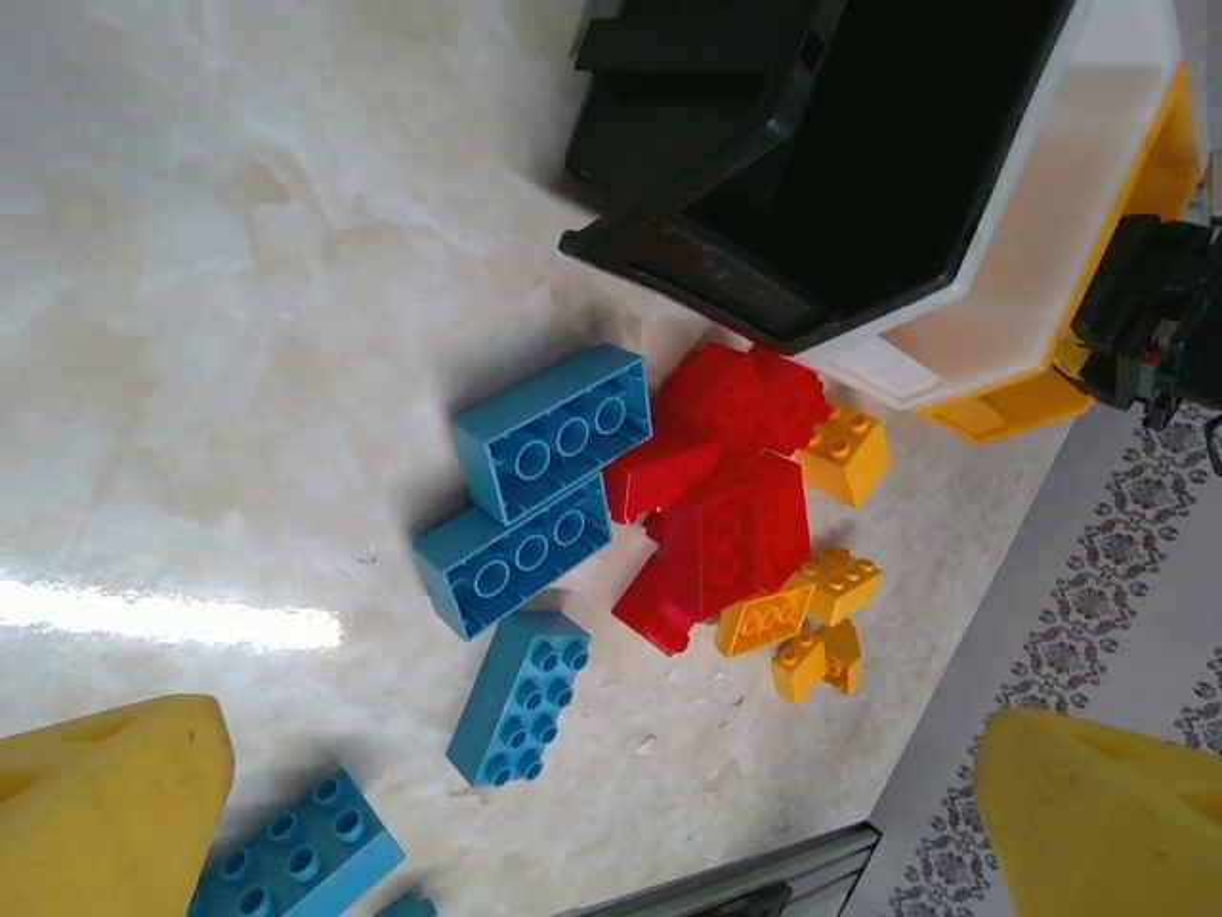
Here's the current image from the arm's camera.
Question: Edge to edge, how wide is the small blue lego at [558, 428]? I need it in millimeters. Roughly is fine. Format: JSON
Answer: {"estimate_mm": 36}

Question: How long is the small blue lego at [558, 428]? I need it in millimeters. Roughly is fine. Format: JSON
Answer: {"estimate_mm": 67}

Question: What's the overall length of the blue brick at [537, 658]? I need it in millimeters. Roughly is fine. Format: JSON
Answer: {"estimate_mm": 68}

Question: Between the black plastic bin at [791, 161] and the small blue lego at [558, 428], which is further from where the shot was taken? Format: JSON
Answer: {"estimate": "black plastic bin"}

